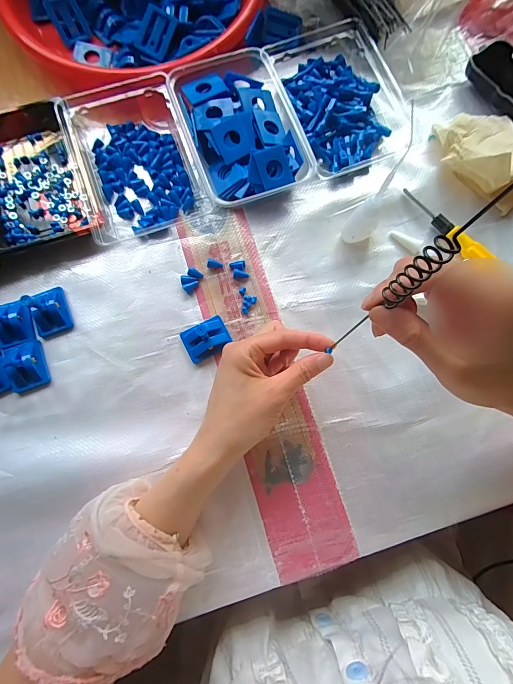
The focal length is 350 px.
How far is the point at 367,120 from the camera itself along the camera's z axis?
0.397m

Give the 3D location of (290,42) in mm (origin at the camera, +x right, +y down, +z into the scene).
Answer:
(40, -353, 417)

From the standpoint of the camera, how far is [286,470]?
1.071ft

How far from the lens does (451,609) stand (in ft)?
0.980

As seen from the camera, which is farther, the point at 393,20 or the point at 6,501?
the point at 393,20

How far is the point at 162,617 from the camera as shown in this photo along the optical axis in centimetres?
24.2

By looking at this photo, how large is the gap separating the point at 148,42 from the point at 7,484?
478 millimetres

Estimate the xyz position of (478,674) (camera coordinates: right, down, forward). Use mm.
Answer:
(150, 224, 238)

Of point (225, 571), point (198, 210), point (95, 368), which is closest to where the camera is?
point (225, 571)

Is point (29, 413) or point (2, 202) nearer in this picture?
point (29, 413)

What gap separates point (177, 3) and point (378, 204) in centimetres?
33.0

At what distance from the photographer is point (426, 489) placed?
0.325 m

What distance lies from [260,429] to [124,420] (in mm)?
141

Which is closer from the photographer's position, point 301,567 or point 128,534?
point 128,534

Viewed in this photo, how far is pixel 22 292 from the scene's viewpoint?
362 mm

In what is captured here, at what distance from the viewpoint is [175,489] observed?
0.862 ft

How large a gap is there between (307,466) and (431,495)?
116 mm

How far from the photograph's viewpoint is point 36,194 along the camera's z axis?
377 millimetres

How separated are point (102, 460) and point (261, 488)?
0.150 m

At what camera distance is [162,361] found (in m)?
0.347

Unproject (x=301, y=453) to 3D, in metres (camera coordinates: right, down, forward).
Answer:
(0.042, 0.104, 0.330)

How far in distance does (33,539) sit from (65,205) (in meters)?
0.327

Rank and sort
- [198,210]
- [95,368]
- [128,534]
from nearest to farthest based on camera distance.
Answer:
[128,534]
[95,368]
[198,210]
